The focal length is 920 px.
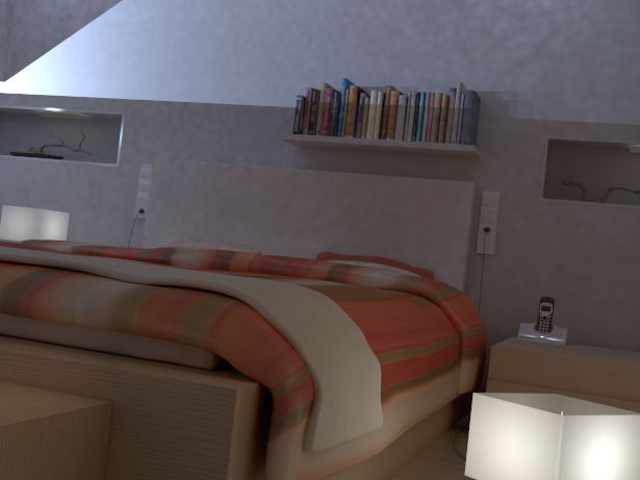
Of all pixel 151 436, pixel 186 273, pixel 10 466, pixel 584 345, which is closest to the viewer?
pixel 10 466

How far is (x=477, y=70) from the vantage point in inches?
172

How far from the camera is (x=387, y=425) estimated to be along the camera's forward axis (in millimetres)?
2085

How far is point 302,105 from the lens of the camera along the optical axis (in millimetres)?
4383

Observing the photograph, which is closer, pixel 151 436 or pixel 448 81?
pixel 151 436

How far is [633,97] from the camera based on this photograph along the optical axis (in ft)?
13.6

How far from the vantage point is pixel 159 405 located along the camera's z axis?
1.43 m

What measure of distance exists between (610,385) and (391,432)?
4.49 feet

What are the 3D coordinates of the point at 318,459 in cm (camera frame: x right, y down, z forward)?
(0, 39, 166)

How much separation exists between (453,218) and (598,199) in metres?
0.68

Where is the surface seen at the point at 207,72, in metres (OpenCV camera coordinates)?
(-0.59, -0.87, 4.78)

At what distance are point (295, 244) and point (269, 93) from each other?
0.80 metres

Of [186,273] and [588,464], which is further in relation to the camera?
[186,273]

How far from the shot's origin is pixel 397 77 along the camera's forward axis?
448 cm

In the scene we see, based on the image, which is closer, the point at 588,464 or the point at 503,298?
the point at 588,464

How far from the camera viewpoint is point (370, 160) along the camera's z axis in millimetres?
4493

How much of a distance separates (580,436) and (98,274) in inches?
37.7

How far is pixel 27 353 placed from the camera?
151 cm

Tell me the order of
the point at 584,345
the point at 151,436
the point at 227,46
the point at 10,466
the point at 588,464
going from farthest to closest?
the point at 227,46, the point at 584,345, the point at 588,464, the point at 151,436, the point at 10,466

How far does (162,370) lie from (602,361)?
213cm

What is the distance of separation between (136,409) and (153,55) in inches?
146

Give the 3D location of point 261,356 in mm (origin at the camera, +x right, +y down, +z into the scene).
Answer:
(-95, 189, 1497)

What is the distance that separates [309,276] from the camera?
11.1 ft
